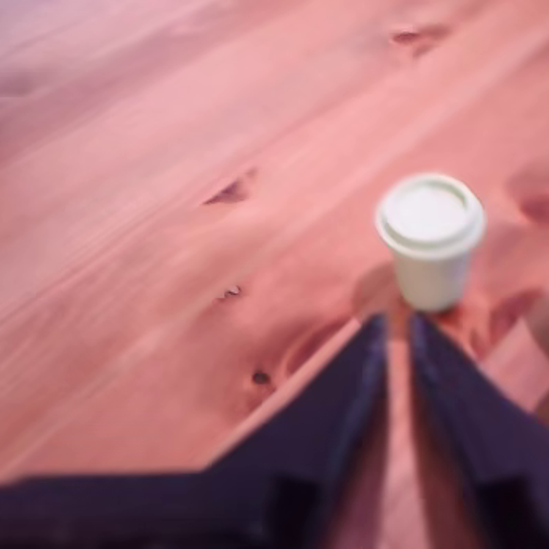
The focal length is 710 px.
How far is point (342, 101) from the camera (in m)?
0.357
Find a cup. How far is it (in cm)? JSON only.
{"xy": [430, 218], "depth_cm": 23.5}
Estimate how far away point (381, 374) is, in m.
0.107
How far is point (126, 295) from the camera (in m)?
0.274
